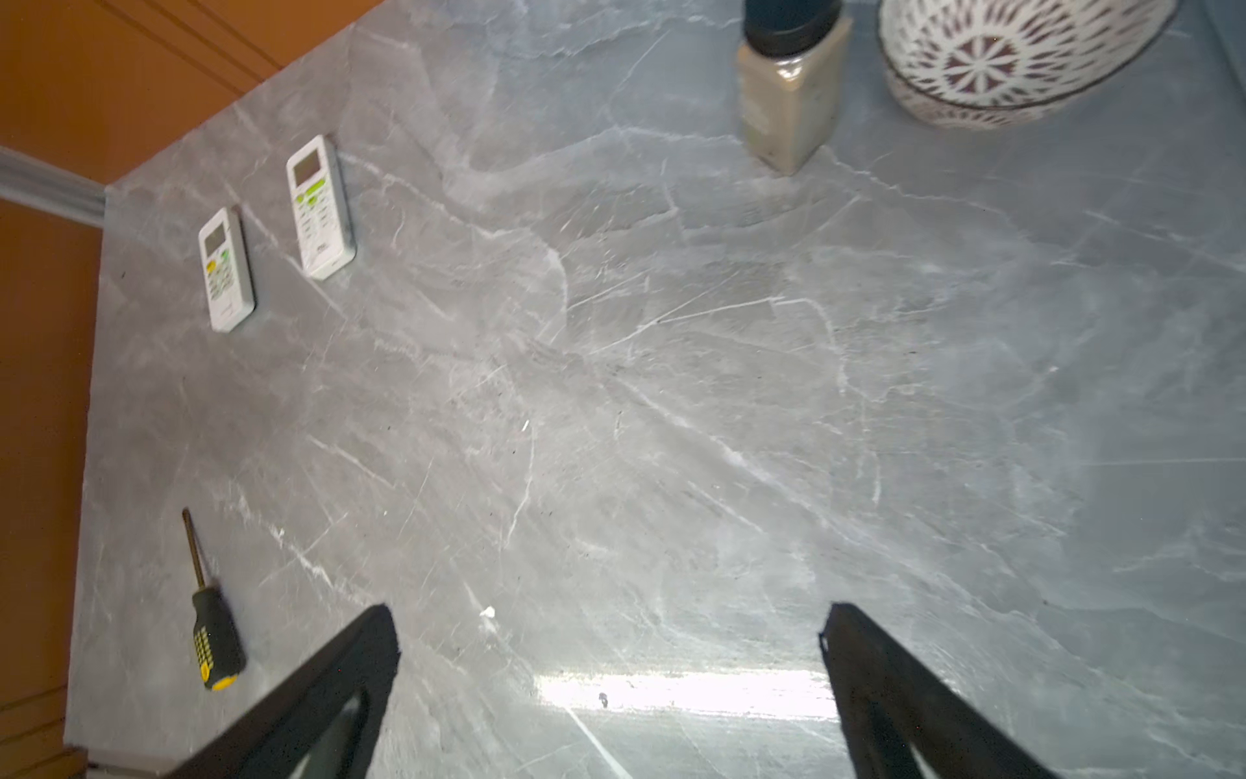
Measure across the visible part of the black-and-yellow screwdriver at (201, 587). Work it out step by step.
Real size ~ 19.4 cm
Edges: (182, 512), (228, 686)
Size in pixels = sqrt((228 - 182)**2 + (686 - 512)**2) = 180 px
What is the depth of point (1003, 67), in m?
0.239
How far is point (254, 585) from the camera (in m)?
0.433
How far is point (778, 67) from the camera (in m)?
0.210
